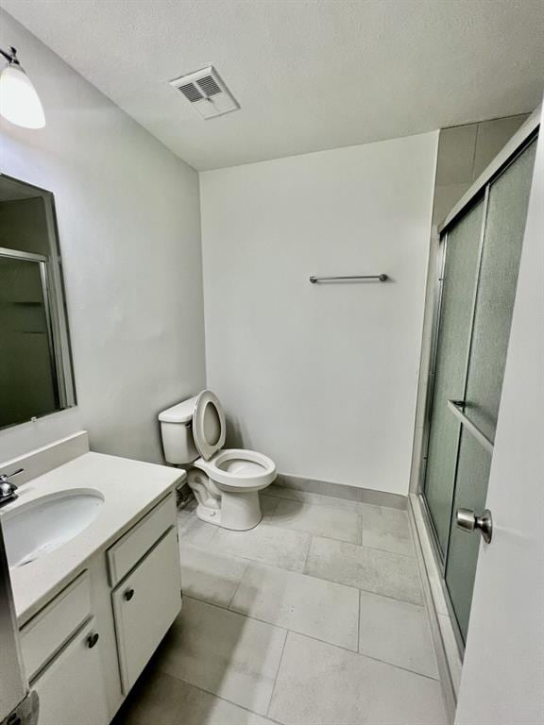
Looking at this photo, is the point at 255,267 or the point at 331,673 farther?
the point at 255,267

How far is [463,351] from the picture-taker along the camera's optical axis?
142 centimetres

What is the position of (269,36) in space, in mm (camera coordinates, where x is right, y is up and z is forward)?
(-9, 1241, 1156)

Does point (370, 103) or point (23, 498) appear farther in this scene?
point (370, 103)

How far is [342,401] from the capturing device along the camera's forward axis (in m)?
2.14

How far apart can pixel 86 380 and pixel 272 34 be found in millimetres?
1604

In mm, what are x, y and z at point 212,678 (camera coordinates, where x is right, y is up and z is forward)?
(-223, -1191, 1146)

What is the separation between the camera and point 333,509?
84.8 inches

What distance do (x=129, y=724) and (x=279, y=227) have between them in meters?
2.45

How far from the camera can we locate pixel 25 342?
115cm

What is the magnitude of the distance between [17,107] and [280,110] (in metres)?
1.15

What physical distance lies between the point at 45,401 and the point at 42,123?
3.27 feet

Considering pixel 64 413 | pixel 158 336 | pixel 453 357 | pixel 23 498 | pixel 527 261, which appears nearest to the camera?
pixel 527 261

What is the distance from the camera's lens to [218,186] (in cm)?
218

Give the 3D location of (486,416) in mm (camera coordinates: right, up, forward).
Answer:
(785, -198, 1110)

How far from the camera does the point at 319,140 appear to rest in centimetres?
182

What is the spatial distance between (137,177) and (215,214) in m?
0.65

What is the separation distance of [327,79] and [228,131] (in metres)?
0.62

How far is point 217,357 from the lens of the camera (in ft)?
7.86

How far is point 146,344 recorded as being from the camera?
1.79m

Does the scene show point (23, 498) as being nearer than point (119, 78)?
Yes

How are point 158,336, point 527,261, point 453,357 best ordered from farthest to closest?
1. point 158,336
2. point 453,357
3. point 527,261

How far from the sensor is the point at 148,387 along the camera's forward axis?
1.81 metres
